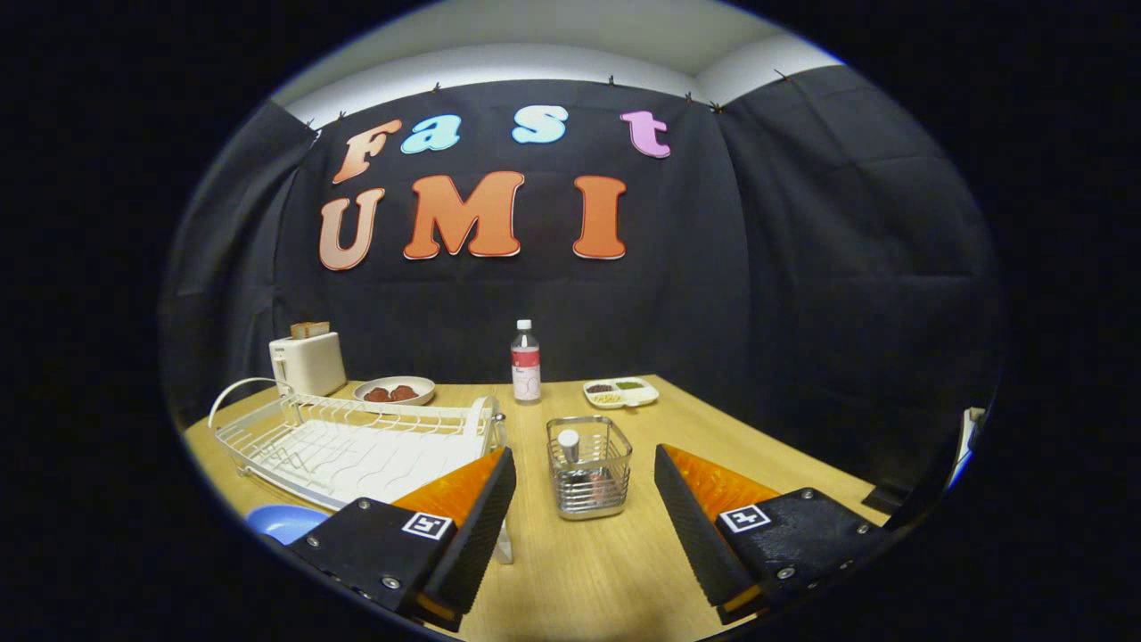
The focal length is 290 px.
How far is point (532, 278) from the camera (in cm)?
78.9
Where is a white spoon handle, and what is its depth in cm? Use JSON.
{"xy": [569, 440], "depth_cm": 19.4}
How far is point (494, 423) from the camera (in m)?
0.359
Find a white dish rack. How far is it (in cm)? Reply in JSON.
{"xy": [356, 437], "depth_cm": 33.0}
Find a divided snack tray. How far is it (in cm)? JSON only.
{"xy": [619, 391], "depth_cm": 61.5}
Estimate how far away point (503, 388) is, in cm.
71.5
